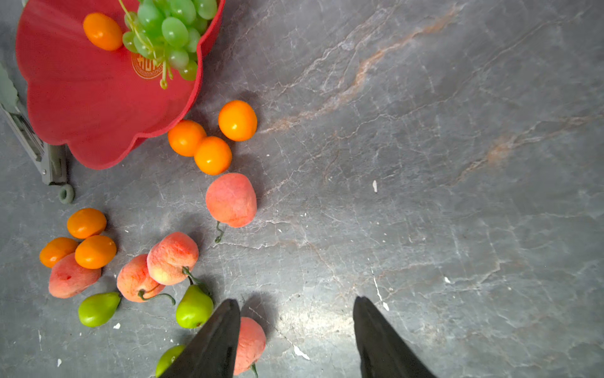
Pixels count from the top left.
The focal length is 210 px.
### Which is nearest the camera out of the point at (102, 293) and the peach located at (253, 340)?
the peach located at (253, 340)

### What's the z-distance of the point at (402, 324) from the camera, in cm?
16.4 centimetres

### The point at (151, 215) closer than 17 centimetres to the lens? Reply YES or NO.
NO

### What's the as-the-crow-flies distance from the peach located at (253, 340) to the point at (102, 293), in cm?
19.7 centimetres

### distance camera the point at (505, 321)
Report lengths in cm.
14.7 centimetres

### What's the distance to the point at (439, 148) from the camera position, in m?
0.160 metres

